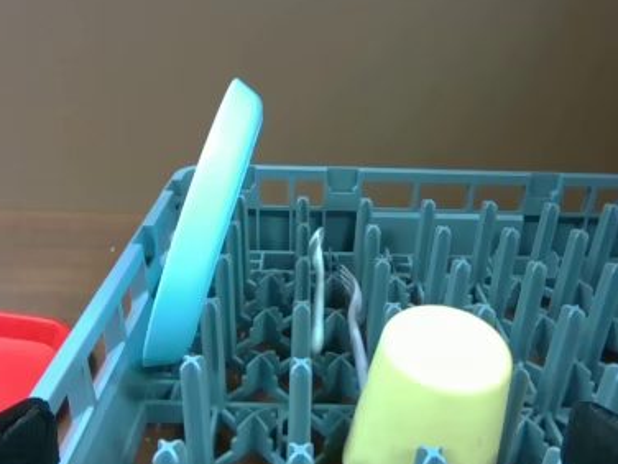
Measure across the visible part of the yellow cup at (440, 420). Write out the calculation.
Physical size ~ 6.4 cm
Endpoints: (358, 404), (502, 433)
Size in the image = sqrt((502 - 358)**2 + (433 - 404)**2) = 147 px
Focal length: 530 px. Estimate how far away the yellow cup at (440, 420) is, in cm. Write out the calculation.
Distance from the camera = focal length * physical size / size in the image = 530 * 6.4 / 147 = 23.1 cm
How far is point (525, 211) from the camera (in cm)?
48.4
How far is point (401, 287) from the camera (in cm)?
45.1
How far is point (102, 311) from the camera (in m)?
0.282
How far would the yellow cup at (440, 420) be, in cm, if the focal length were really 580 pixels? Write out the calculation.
Distance from the camera = focal length * physical size / size in the image = 580 * 6.4 / 147 = 25.3 cm
